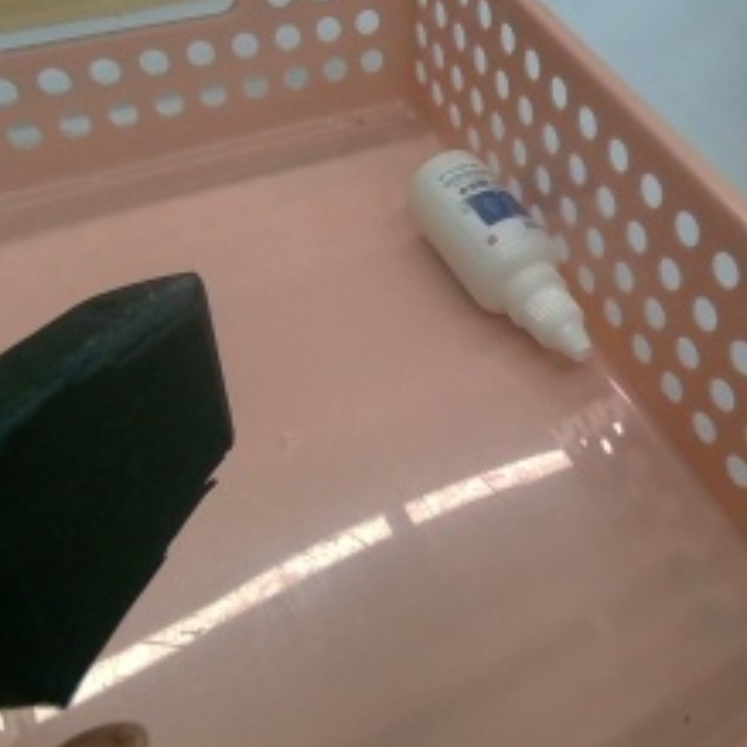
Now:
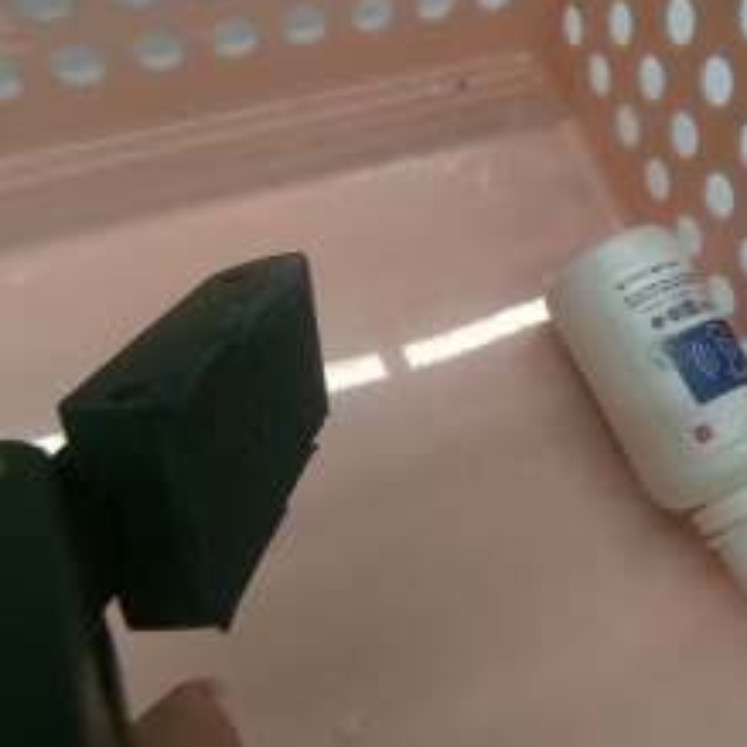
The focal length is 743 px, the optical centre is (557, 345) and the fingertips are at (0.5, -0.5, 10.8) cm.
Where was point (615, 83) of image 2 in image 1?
[444, 94]
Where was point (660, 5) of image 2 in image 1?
[450, 34]
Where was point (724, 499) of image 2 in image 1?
[511, 280]
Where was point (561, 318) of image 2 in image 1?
[417, 218]
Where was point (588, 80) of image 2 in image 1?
[433, 101]
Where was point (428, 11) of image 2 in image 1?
[331, 76]
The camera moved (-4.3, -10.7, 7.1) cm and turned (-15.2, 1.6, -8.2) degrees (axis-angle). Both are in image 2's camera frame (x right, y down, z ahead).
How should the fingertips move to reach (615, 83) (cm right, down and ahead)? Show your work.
Same point in image 1: (444, 94)
Lens distortion: small
With the camera's turn undone = (444, 94) rotated by (15.2, -1.6, 8.2) degrees = (463, -173)
Disparity in y = -173 - 83 = -256 px
Pixels from centre = -173 - 345 = -518 px
Depth = (focal length * move down - pixels from centre * move ahead) / disparity = (743 * (-10.7) - (-518) * 7.1) / (-256) = (-7950.1 - (-3677.8)) / (-256) = -4272.3 / (-256) = 16.7 cm
Right of the camera = (x - centre x) * depth / focal length = (615 - 557) * 16.7 / 743 = 1.3 cm
Down from the camera = (y - centre y) * depth / focal length = (83 - 345) * 16.7 / 743 = -5.9 cm
From the fingertips = (right, down, depth) - fingertips = (1.3, -5.9, 16.7) - (0.5, -0.5, 10.8) = (0.8, -5.4, 5.9) cm
Between the fingers? no
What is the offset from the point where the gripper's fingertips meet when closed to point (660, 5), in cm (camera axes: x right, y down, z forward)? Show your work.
Same point in image 1: (450, 34)
Lens distortion: small
With the camera's turn undone = (450, 34) rotated by (15.2, -1.6, 8.2) degrees = (478, -252)
Disparity in y = -252 - 5 = -257 px
Pixels from centre = -252 - 345 = -597 px
Depth = (focal length * move down - pixels from centre * move ahead) / disparity = (743 * (-10.7) - (-597) * 7.1) / (-257) = (-7950.1 - (-4238.7)) / (-257) = -3711.4 / (-257) = 14.4 cm
Right of the camera = (x - centre x) * depth / focal length = (660 - 557) * 14.4 / 743 = 2.0 cm
Down from the camera = (y - centre y) * depth / focal length = (5 - 345) * 14.4 / 743 = -6.6 cm
From the fingertips = (right, down, depth) - fingertips = (2.0, -6.6, 14.4) - (0.5, -0.5, 10.8) = (1.5, -6.1, 3.6) cm
Between the fingers? no
